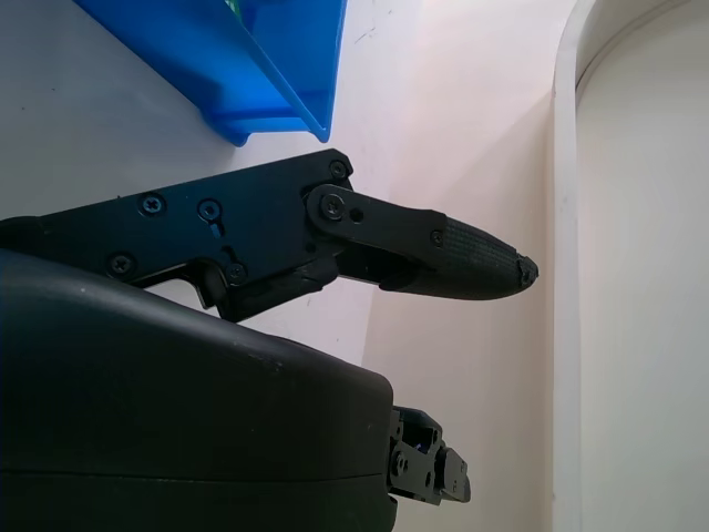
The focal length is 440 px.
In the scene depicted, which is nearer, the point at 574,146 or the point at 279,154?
the point at 279,154

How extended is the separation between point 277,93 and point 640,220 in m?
0.654

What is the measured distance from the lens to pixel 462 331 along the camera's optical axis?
714 mm

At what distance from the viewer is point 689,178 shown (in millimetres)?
662

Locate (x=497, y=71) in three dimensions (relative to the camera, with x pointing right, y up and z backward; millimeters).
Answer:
(268, 391, -865)

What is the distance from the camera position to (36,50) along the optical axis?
0.608ft

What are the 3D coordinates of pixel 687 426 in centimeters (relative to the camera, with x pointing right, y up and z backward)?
(43.4, -21.3, -57.9)

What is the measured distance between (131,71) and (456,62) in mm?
814

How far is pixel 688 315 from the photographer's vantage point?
613mm

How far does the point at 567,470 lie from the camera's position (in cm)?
48.6

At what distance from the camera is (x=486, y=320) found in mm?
705

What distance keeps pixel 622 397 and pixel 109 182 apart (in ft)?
2.232

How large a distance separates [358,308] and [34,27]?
0.390m

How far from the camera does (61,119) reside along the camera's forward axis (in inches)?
7.64

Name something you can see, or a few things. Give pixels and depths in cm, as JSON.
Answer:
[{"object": "blue tray", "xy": [277, 78], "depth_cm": 22.0}]

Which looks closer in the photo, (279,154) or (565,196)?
(279,154)

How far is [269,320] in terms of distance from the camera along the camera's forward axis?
34.8 centimetres

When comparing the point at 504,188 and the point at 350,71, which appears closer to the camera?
the point at 350,71
